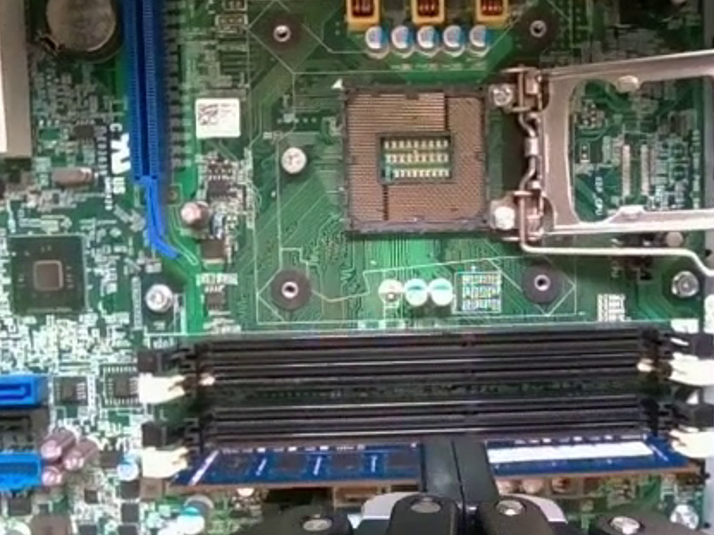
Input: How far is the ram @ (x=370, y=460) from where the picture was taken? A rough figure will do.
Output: About 19 cm
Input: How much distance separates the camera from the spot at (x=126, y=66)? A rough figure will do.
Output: About 20 cm
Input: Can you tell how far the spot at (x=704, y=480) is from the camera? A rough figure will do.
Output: About 20 cm
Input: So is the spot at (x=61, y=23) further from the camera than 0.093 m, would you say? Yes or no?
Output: Yes
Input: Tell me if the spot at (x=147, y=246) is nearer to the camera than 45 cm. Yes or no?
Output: Yes
